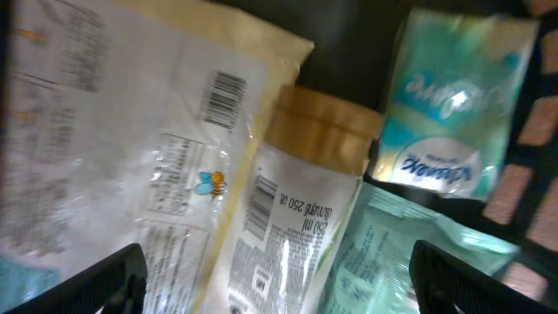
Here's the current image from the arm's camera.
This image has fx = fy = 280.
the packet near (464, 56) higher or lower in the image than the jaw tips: Higher
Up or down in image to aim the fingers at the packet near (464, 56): Up
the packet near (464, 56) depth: 0.113 meters
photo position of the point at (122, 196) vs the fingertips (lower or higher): Higher
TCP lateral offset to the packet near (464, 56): Right 0.075 meters
